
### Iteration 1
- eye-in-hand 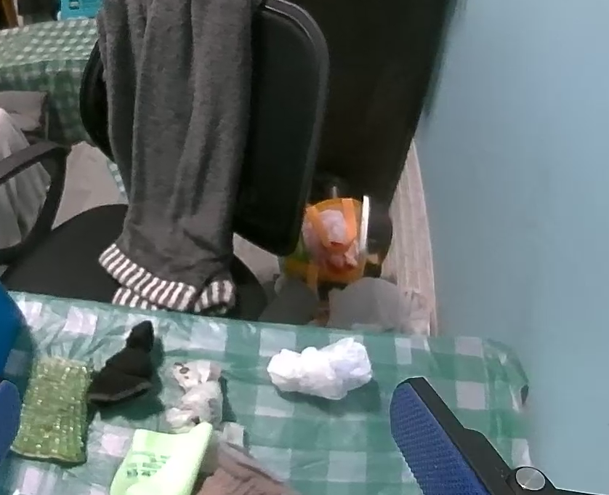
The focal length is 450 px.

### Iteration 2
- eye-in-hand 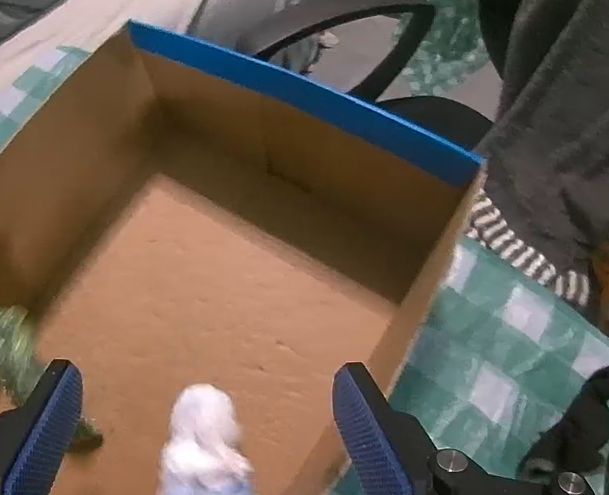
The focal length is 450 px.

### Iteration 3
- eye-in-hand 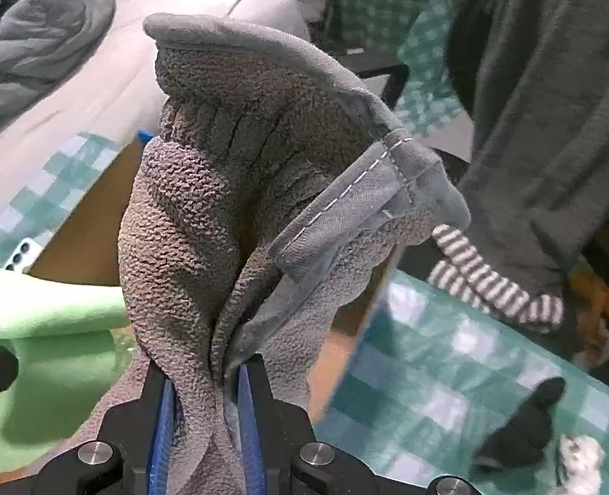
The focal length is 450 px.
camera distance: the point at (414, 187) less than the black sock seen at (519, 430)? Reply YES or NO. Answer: YES
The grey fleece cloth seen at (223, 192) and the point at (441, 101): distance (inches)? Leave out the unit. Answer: 57.6
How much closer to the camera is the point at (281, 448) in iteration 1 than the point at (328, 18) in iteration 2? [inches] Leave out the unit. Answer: 4.1
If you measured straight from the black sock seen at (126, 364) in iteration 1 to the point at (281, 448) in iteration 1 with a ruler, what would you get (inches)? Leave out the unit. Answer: 6.4
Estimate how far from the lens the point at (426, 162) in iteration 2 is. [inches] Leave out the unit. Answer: 8.4
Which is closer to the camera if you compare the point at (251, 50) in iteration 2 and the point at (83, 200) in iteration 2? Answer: point at (83, 200) in iteration 2
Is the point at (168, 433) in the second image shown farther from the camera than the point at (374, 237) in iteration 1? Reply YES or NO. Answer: NO
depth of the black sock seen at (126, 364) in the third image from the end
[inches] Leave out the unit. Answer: 14.6
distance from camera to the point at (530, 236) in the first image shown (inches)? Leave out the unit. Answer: 19.9
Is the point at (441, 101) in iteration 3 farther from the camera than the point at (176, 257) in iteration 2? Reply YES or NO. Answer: YES
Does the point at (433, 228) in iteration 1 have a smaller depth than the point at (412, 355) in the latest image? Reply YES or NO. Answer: NO
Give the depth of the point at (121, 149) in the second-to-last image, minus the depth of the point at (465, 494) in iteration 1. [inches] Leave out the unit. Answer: 8.6
